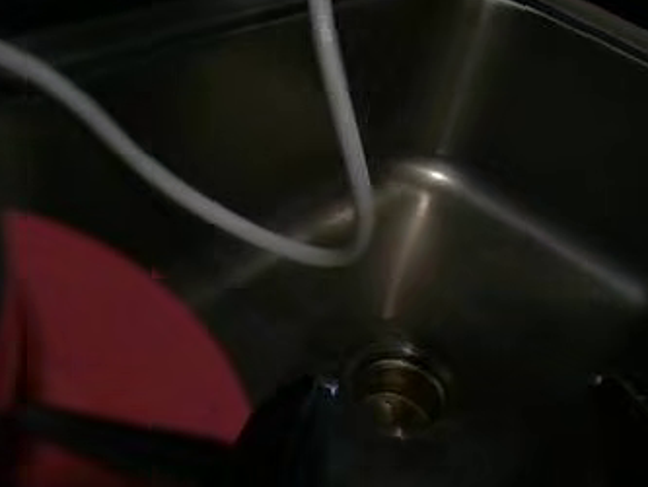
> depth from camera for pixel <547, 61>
about 64.8 centimetres
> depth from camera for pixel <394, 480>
about 49.6 centimetres
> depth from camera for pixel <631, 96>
about 62.0 centimetres
